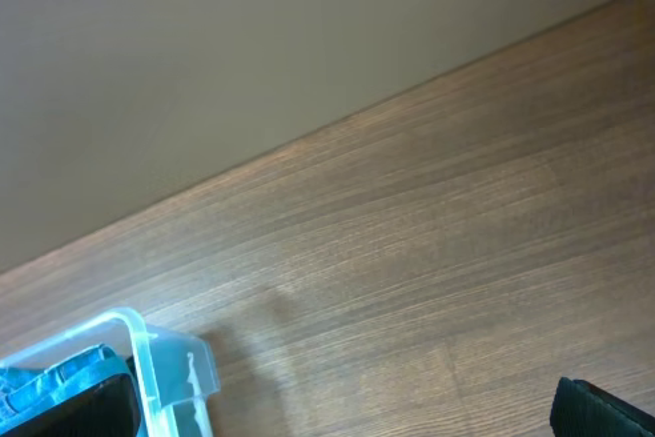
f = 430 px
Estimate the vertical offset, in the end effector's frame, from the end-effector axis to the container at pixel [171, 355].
Down 20cm

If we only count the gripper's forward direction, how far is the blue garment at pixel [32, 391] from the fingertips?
Approximately 22cm

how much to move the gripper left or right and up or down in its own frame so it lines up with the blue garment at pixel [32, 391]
Left 30cm; down 22cm

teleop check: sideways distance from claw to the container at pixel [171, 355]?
Left 18cm

